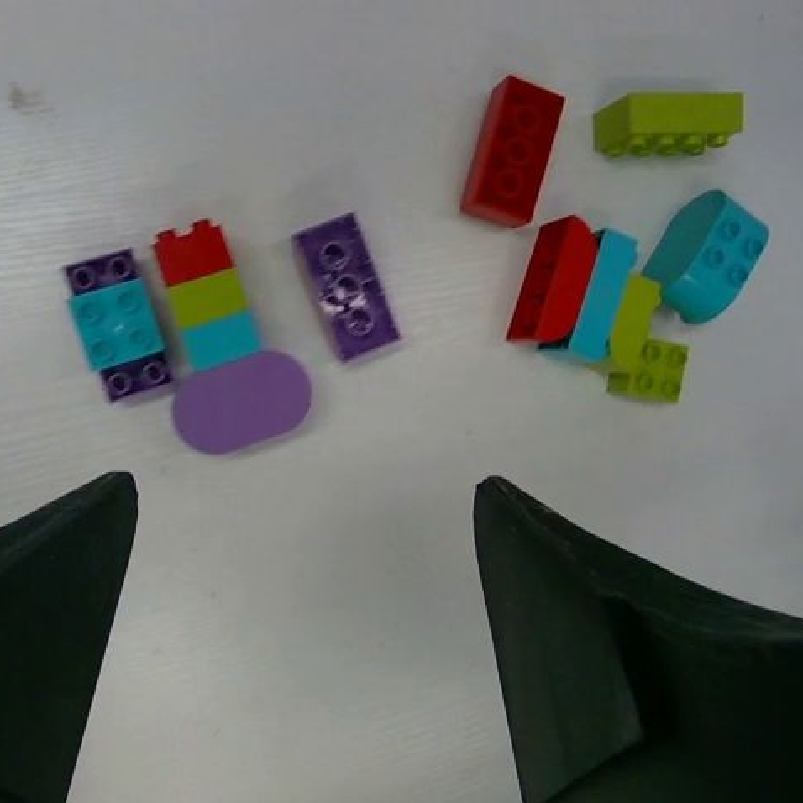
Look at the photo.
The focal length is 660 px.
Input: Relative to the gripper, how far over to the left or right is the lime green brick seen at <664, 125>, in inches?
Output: Around 6.7 in to the right.
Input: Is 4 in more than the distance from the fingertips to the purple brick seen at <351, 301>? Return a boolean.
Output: false
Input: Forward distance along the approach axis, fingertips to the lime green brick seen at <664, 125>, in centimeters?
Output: Approx. 22.9 cm.
